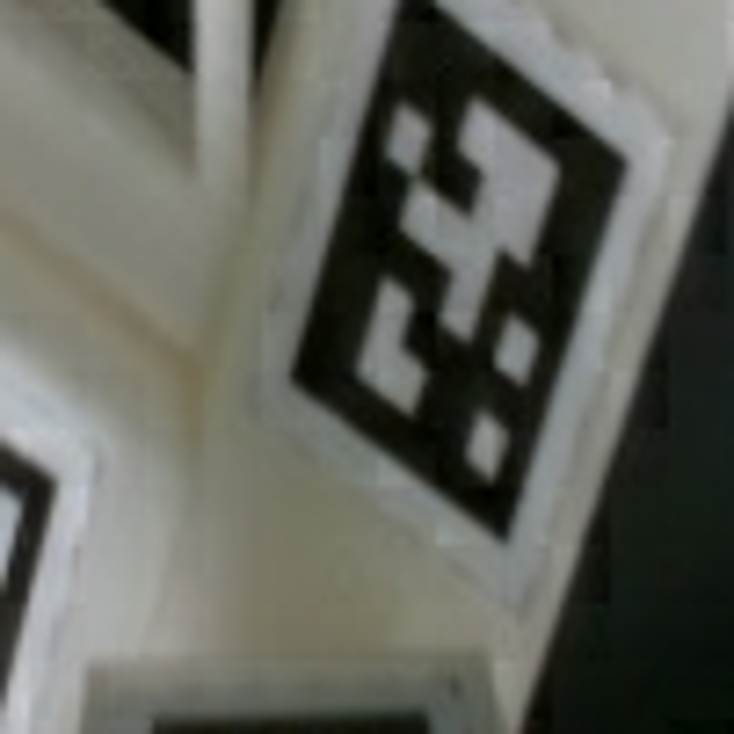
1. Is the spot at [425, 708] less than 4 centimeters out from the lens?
Nope
